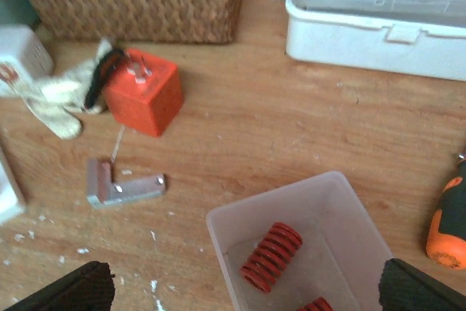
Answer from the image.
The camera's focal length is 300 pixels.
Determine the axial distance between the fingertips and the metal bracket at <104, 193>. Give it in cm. 16.9
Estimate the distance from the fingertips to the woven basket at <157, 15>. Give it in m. 0.369
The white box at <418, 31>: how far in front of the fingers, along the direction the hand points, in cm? 29.4
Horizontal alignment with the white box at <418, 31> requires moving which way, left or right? right
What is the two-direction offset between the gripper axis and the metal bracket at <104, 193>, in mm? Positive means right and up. (-135, -72)
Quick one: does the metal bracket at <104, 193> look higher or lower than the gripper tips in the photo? higher
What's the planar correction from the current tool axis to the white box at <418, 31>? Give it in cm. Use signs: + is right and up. (18.8, 6.4)
